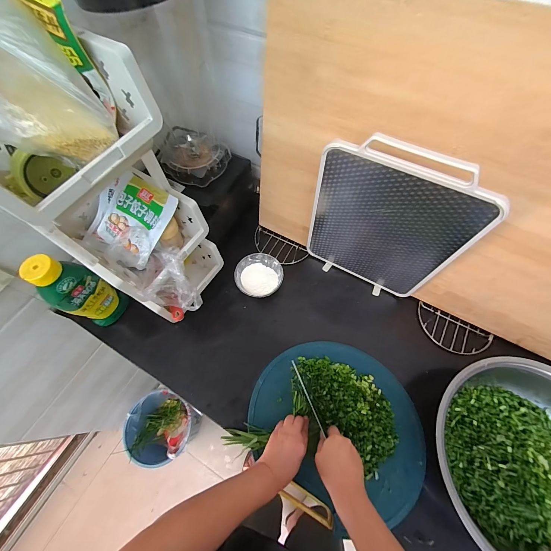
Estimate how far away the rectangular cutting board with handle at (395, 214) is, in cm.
52.6
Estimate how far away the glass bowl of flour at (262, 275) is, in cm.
67.4
